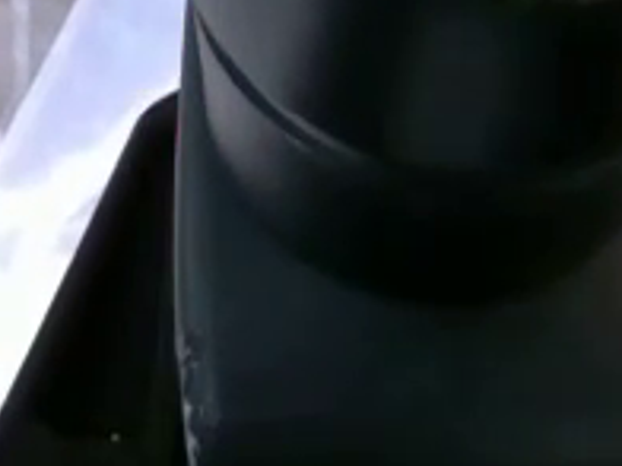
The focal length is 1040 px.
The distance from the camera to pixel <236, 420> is 7.1 centimeters.
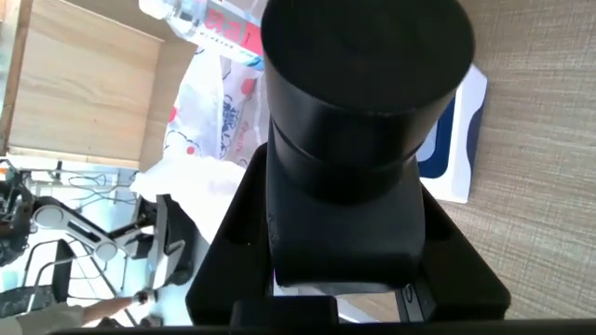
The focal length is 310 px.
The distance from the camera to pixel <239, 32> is 35.0 centimeters.
